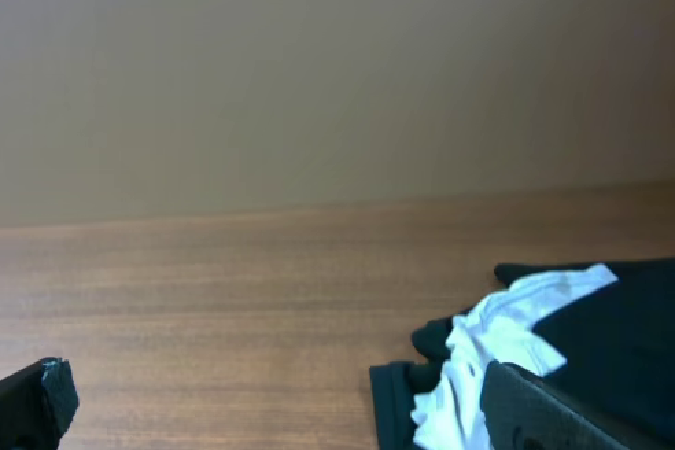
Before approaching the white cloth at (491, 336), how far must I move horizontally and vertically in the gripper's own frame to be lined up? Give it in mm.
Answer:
right 161, down 152
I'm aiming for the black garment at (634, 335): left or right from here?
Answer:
right
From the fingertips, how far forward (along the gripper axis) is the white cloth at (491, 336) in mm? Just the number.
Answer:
199
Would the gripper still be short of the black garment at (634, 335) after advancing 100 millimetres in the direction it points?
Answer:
Yes
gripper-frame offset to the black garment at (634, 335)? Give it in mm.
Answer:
right 254, down 136, forward 182
